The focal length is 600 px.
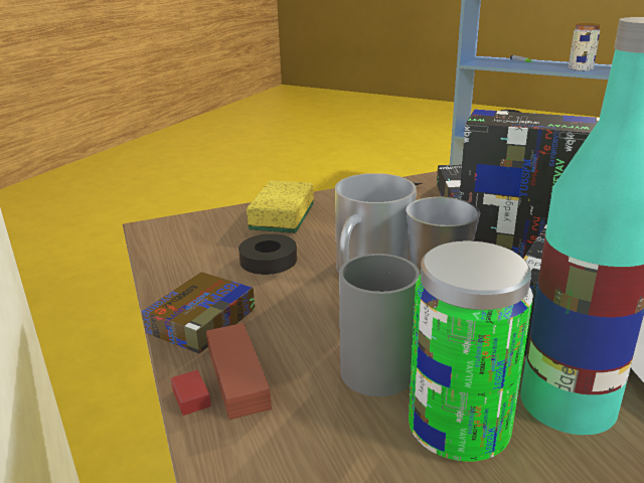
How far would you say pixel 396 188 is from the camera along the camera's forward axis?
706mm

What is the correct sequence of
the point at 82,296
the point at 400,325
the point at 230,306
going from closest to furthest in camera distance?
the point at 400,325, the point at 230,306, the point at 82,296

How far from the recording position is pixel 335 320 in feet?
2.033

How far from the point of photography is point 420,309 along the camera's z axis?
0.416 metres

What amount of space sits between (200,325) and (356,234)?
0.195 m

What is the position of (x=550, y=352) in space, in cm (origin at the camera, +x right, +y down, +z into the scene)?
(17.2, 8.4, 45.5)

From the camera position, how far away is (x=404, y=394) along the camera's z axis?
20.35 inches

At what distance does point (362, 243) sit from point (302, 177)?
2.192m

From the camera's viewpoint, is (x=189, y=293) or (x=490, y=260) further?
(x=189, y=293)

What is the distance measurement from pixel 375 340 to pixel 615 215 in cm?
20.1

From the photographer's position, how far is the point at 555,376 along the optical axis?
459 millimetres

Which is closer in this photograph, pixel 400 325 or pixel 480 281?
pixel 480 281

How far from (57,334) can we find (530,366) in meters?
1.571

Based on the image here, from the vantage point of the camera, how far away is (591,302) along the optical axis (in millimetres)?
420

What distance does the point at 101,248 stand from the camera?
2226mm

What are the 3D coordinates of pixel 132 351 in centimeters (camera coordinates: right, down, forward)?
(-52.0, 30.2, 165.9)

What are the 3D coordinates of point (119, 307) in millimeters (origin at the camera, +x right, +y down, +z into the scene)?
(-624, 203, 1861)

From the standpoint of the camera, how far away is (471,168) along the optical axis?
67.2 cm

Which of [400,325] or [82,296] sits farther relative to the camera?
[82,296]

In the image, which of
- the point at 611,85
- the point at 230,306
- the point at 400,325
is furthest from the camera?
the point at 230,306

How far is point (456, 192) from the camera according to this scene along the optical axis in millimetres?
829

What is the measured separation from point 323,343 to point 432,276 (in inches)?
8.32

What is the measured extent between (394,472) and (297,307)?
23.7 cm
